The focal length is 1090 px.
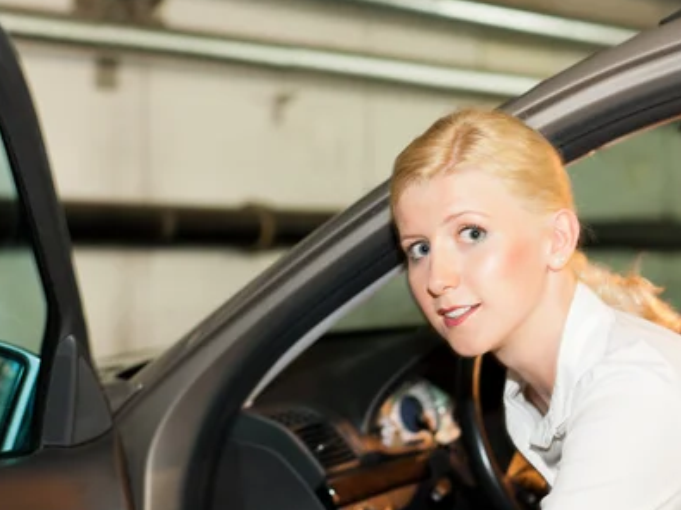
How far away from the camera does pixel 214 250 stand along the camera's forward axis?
15.3 feet

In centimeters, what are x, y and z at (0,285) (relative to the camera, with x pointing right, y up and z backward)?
(-50, -4, -159)

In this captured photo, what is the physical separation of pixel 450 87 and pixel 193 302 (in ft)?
5.17

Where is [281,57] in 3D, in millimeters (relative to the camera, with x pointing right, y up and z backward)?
(-247, 827, -4584)

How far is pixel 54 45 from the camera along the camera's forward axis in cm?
408

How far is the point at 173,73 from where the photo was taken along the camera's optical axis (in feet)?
14.8

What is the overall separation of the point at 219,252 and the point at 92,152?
2.36 ft

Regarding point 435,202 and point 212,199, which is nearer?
point 435,202

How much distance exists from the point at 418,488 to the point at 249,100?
2.87m

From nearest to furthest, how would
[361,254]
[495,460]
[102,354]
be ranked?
1. [361,254]
2. [495,460]
3. [102,354]

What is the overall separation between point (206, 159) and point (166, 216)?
0.43 metres

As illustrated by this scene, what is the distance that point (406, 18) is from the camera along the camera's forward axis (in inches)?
200

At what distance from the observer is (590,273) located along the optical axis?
144cm

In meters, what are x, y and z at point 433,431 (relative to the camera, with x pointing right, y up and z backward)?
(0.19, -0.37, -2.26)

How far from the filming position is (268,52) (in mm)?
4531

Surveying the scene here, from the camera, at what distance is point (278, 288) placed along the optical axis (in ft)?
5.35

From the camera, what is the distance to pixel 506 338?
132 centimetres

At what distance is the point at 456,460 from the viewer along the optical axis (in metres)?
2.26

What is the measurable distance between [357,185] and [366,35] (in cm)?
70

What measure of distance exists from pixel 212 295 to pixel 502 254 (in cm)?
349

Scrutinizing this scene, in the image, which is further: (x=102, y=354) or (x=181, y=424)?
(x=102, y=354)

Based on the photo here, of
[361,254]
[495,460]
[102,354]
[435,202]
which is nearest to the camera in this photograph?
[435,202]

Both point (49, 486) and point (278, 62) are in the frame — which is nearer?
point (49, 486)
